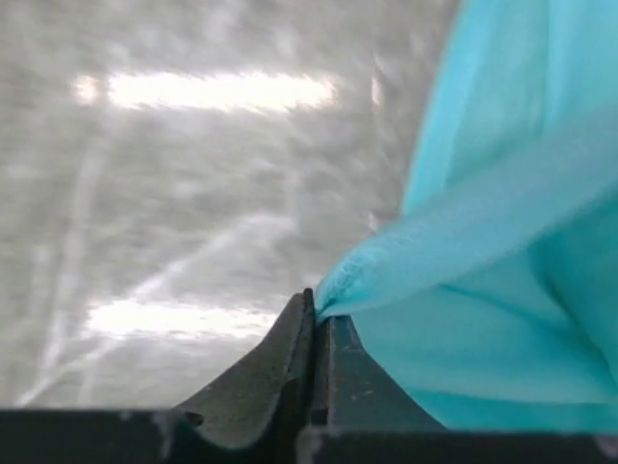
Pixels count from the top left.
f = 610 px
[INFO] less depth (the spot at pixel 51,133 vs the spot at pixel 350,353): the spot at pixel 350,353
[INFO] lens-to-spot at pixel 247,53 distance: 250 millimeters
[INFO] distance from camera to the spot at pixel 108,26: 256 millimeters
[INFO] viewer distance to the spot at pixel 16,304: 281 millimeters
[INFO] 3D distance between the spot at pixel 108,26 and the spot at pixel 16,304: 131 millimeters
